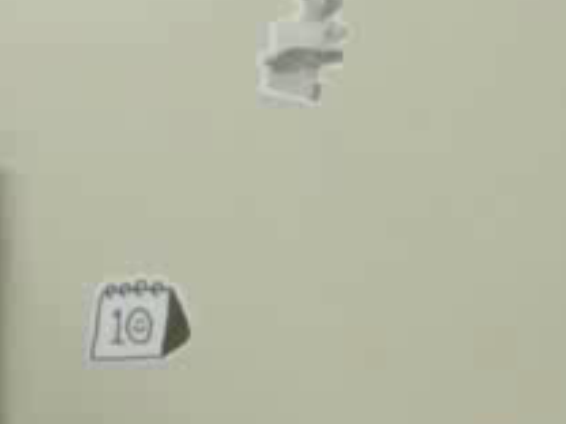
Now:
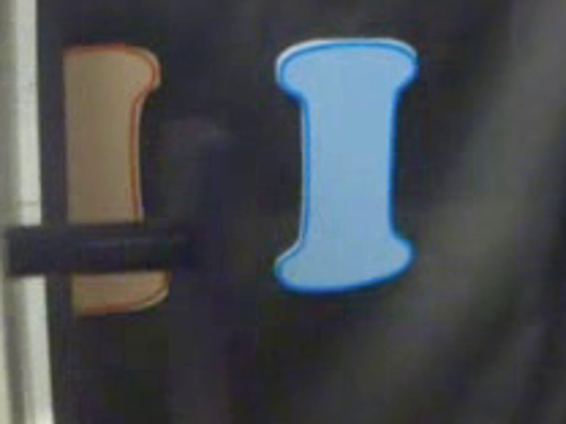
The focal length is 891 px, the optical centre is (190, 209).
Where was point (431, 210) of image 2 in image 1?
out of view
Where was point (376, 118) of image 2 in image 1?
out of view
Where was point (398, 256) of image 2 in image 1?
out of view
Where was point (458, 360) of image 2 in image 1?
out of view
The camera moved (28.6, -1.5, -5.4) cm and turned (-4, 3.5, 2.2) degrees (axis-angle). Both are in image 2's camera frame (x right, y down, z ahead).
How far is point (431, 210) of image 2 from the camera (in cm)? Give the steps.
Match in image 1: out of view, so can't triangulate
Depth by eye ≈ 100.2 cm
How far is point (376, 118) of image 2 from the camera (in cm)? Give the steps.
Match in image 1: out of view, so can't triangulate
Depth by eye ≈ 95.8 cm
